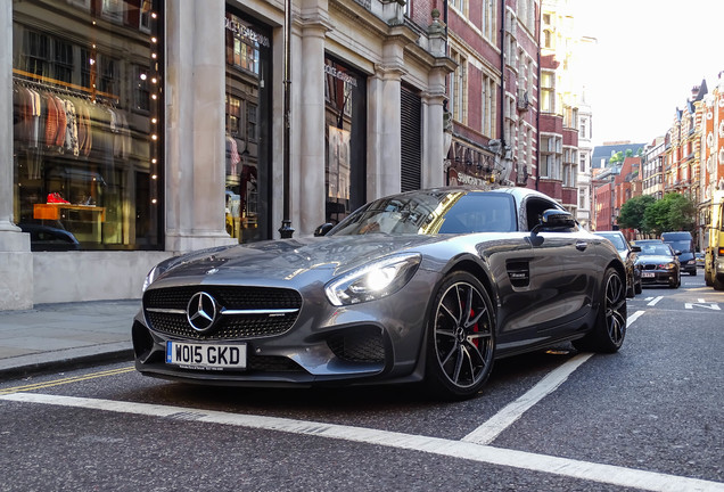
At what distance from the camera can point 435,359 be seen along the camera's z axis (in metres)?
4.29

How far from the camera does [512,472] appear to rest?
3107 mm

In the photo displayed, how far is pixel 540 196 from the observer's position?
6.37 m

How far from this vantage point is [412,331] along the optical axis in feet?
13.6

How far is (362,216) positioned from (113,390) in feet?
7.33

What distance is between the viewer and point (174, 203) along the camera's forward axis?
43.2 ft

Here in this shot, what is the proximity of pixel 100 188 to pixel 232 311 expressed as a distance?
8.91 meters

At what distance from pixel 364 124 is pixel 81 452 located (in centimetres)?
1905

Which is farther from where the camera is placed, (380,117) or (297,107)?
(380,117)

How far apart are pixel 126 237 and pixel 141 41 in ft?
10.9

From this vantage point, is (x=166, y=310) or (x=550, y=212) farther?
(x=550, y=212)

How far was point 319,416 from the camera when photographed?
4.12m

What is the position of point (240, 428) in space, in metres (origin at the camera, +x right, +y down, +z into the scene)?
(-0.59, 0.89, 3.81)

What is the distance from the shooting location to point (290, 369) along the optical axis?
4020 millimetres

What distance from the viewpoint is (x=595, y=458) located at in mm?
3352

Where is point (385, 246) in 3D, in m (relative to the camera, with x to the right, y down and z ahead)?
(0.14, 0.00, 4.58)

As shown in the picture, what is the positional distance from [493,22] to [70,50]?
96.0 ft

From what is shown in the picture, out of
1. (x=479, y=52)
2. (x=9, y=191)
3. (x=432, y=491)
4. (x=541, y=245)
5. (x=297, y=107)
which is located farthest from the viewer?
(x=479, y=52)

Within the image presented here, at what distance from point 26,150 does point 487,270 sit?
8.33 m

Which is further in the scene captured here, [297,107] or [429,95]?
[429,95]

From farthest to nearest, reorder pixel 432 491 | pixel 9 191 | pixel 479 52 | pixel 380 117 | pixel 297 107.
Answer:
1. pixel 479 52
2. pixel 380 117
3. pixel 297 107
4. pixel 9 191
5. pixel 432 491

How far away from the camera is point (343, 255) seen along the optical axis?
4.43 m

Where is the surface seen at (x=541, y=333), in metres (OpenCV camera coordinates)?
(1.27, 0.62, 5.54)
